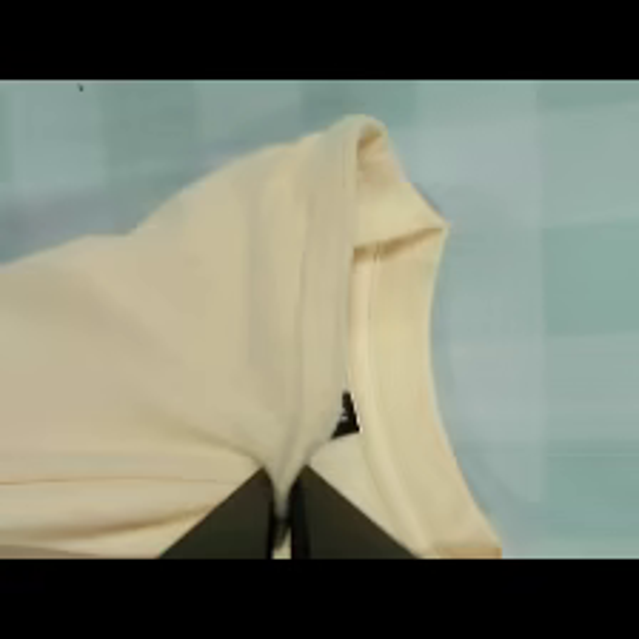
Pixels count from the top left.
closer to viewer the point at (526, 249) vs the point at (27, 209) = The point at (526, 249)
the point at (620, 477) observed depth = 24.1 cm
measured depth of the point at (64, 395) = 25.1 cm
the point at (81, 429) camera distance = 25.3 cm
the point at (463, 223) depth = 23.4 cm
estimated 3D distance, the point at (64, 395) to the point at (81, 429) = 1.5 cm
